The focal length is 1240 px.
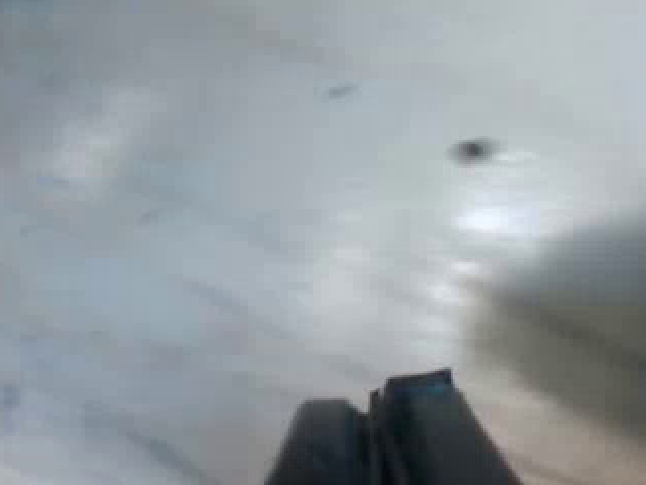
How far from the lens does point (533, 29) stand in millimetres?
148

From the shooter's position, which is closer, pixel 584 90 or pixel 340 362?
pixel 584 90

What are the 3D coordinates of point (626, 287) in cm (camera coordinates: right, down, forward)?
(3.7, 0.5, 15.0)

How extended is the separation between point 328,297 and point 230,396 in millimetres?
22

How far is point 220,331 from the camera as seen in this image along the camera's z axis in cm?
17.4

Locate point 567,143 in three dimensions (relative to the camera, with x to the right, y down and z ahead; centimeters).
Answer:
(3.0, -1.2, 14.9)

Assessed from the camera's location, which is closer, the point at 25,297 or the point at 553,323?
the point at 553,323

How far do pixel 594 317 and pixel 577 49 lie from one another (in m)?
0.03

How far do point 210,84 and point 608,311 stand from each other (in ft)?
0.20

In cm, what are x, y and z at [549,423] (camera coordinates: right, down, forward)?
(2.9, 2.3, 15.7)

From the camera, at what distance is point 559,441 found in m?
0.16

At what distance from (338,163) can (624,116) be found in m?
0.04

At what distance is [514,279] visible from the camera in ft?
0.51

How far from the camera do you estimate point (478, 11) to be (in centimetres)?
15.1

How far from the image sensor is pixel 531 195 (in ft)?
0.50

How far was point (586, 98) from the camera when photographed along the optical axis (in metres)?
0.15

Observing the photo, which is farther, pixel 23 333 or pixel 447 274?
pixel 23 333

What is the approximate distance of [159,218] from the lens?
0.575ft

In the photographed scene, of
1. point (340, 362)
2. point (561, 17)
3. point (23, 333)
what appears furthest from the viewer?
point (23, 333)

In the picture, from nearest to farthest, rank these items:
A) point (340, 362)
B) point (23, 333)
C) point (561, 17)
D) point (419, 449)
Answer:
point (419, 449) → point (561, 17) → point (340, 362) → point (23, 333)

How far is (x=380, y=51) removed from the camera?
15.7 centimetres

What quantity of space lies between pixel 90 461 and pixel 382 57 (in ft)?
0.25

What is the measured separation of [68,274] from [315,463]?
0.295ft
